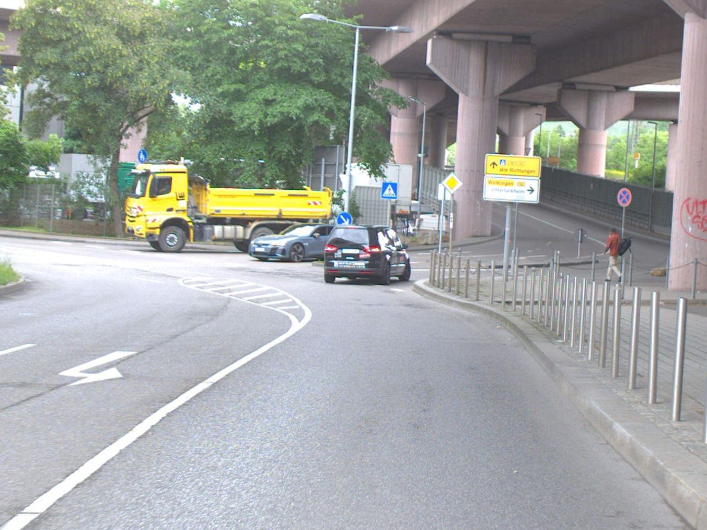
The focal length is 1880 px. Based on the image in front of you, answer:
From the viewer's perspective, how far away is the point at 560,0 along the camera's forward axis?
75643 mm

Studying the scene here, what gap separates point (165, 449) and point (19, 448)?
995 millimetres

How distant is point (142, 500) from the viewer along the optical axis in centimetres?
1030

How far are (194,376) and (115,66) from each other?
203 feet

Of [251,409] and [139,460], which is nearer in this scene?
[139,460]

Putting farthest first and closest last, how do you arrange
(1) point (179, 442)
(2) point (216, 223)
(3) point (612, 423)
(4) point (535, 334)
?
(2) point (216, 223), (4) point (535, 334), (3) point (612, 423), (1) point (179, 442)

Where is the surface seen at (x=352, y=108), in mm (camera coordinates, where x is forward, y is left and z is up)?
(79968, 49, 6606)

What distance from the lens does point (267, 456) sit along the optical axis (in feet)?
40.7

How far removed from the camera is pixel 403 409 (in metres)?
16.2

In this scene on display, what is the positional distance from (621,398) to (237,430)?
3703 mm

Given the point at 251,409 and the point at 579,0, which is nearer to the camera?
the point at 251,409

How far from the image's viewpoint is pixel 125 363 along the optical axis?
20562 mm

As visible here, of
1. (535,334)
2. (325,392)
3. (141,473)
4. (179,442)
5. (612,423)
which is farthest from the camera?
(535,334)

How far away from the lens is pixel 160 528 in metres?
9.43

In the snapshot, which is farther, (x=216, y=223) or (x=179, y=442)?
(x=216, y=223)

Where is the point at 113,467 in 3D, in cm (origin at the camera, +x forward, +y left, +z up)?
(1165, 149, -125)

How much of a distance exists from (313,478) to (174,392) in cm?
598

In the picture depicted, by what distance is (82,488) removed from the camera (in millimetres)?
10710

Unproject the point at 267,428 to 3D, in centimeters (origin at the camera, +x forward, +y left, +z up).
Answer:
(1430, 65, -123)

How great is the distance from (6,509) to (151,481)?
1452 mm

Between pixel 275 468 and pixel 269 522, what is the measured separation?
2.23 m

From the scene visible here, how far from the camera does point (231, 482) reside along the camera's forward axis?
436 inches

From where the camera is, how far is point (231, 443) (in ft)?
43.2
